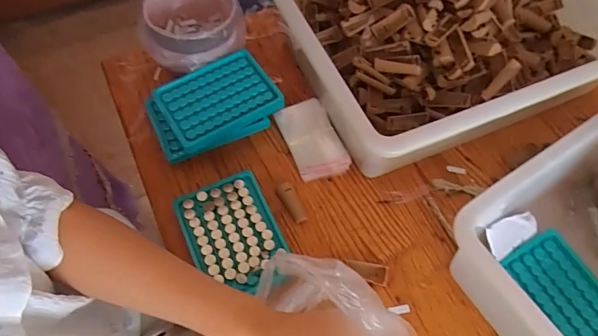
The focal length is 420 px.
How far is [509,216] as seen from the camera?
1.411 feet

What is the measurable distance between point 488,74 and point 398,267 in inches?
9.15

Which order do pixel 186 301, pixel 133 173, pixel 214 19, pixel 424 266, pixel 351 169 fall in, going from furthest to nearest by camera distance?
pixel 133 173 > pixel 214 19 > pixel 351 169 > pixel 424 266 > pixel 186 301

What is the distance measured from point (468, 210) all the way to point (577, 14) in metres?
0.37

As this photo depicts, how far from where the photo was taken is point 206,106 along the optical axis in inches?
19.34

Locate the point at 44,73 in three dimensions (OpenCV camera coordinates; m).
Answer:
(-0.742, -0.277, 1.213)

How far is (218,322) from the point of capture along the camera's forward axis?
30.9 centimetres

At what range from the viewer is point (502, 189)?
0.37 meters

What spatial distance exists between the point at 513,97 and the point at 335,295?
0.26m

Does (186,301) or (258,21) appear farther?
(258,21)

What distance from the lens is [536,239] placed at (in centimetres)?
43.8

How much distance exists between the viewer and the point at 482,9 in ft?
1.47

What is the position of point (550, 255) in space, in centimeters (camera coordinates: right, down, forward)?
(26.3, 9.1, 43.5)

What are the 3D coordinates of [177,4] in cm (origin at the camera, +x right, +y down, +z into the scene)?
(-16.0, -21.4, 54.6)

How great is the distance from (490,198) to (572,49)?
272 mm

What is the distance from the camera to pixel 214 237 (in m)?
0.44

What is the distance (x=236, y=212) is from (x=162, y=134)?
0.14 m

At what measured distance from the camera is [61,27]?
3.937 feet

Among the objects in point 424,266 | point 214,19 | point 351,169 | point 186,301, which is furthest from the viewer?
point 214,19

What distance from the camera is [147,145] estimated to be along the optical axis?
50.9 centimetres

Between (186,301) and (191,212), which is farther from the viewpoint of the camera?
(191,212)

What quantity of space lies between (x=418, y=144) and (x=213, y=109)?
0.24 m

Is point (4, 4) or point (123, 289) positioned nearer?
point (123, 289)
